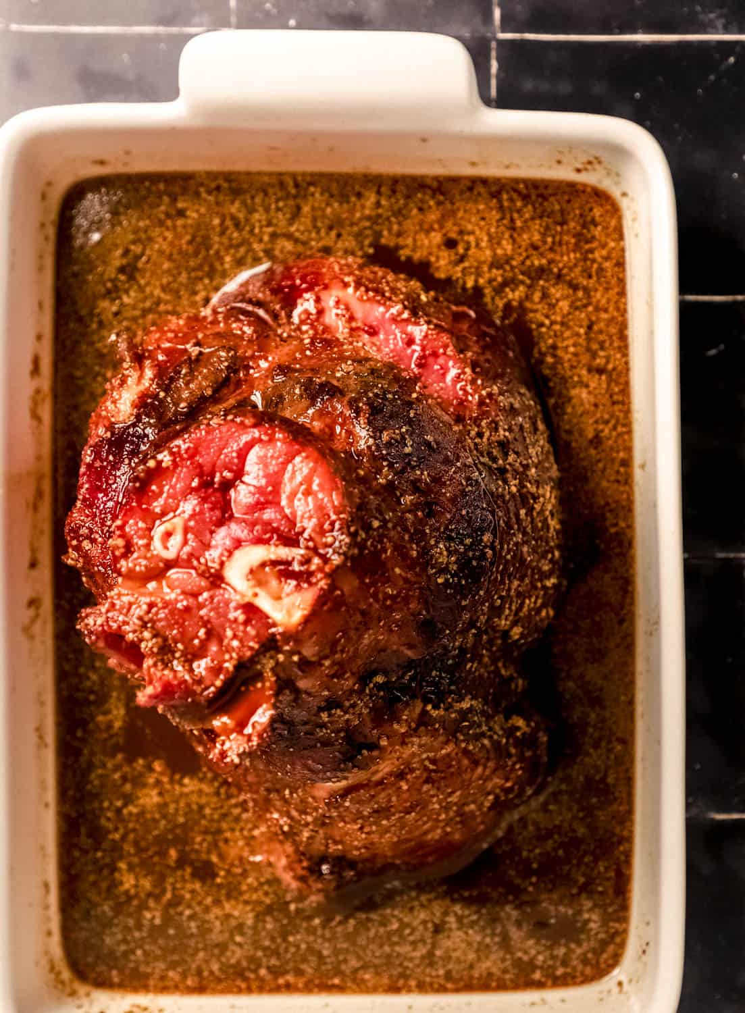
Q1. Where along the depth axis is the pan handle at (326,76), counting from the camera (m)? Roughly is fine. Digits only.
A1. 0.63

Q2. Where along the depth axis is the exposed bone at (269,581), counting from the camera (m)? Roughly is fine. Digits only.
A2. 0.53

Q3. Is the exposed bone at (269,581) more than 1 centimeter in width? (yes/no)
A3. yes

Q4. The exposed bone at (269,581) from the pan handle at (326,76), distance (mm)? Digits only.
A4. 226

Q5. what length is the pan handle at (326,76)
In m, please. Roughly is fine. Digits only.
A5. 0.12

